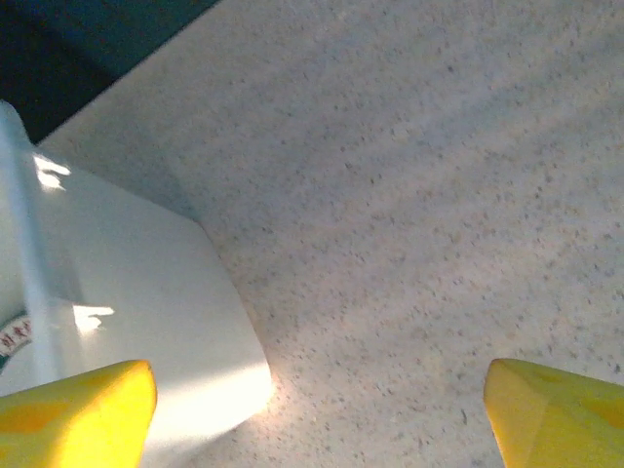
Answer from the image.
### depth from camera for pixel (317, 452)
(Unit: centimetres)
26.5 centimetres

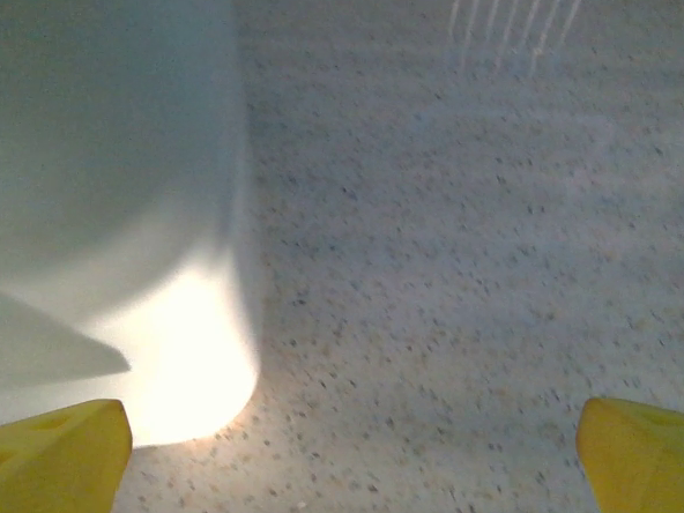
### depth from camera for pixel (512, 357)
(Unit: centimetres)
18.9 centimetres

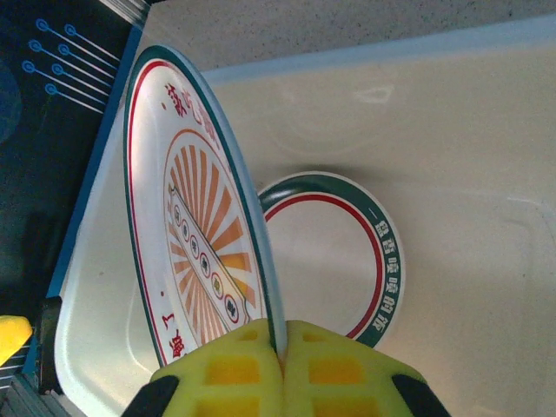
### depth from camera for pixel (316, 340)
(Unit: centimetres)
7.8 centimetres

